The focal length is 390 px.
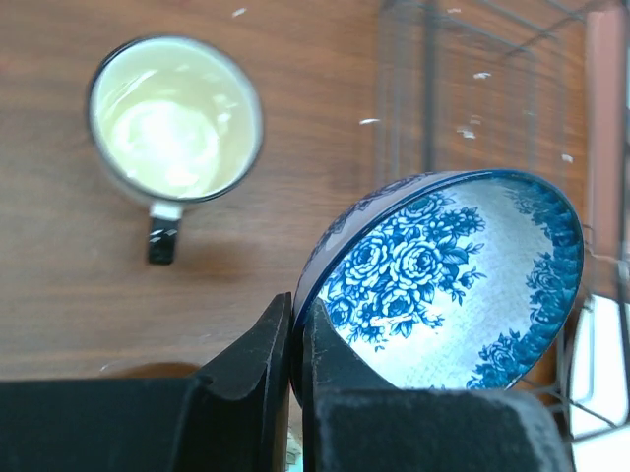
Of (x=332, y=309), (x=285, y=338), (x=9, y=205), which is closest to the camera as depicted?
(x=285, y=338)

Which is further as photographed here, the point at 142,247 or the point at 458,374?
the point at 142,247

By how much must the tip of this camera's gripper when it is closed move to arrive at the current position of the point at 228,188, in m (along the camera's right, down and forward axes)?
(-0.043, -0.052, 0.063)

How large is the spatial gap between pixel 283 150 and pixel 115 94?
14.5 cm

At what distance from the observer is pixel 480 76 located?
432mm

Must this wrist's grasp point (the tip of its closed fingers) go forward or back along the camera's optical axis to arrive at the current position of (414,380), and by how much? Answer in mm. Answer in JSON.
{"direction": "forward", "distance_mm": 27}

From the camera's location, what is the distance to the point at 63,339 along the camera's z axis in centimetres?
24.5

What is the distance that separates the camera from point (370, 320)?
176 mm

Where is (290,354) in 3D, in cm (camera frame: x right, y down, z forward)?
(-0.7, 2.7, 9.0)

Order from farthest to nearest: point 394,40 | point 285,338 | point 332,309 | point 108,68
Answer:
point 394,40
point 108,68
point 332,309
point 285,338

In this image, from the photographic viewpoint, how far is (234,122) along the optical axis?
9.04 inches

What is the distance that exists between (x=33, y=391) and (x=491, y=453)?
3.8cm

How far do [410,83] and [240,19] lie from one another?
17.5cm

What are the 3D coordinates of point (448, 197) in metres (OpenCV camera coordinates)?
(0.051, -0.017, 0.154)

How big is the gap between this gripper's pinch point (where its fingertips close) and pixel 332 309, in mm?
21

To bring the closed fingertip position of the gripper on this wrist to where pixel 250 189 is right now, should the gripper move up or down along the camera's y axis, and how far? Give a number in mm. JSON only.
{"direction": "up", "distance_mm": 64}

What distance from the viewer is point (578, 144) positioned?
1.683 ft

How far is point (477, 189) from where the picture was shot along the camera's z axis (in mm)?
147

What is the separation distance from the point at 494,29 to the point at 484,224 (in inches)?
15.57

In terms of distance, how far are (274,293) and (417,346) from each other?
0.509ft

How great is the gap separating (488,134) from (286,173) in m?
0.255

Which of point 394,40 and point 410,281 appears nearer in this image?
point 410,281

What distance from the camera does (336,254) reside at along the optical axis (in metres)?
0.111

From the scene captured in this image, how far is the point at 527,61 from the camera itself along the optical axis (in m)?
0.471

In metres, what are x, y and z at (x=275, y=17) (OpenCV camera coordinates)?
(-0.039, -0.187, 0.320)

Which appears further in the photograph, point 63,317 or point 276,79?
point 276,79

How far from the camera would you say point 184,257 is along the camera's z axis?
0.281 meters
